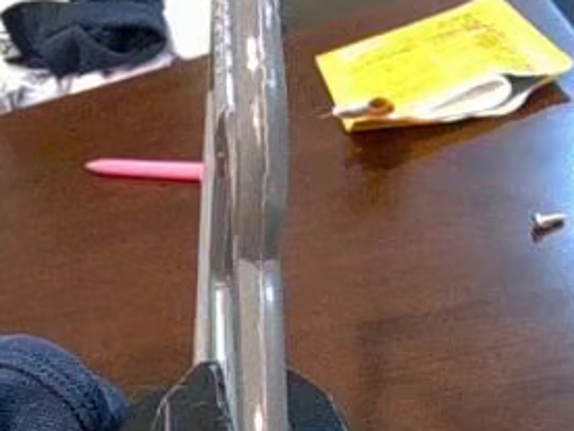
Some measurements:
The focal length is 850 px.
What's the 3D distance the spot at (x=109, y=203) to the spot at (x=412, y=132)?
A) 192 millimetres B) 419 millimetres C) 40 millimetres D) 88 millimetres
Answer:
A
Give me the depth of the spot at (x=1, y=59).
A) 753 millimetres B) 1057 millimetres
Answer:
B
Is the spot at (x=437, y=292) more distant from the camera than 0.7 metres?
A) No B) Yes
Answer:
A
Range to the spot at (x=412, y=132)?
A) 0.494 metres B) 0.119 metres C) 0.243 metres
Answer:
A
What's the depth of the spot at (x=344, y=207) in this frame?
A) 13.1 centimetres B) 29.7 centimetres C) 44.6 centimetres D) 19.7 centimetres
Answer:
C
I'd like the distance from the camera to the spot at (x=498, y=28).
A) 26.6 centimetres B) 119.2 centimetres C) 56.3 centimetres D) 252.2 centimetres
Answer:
C
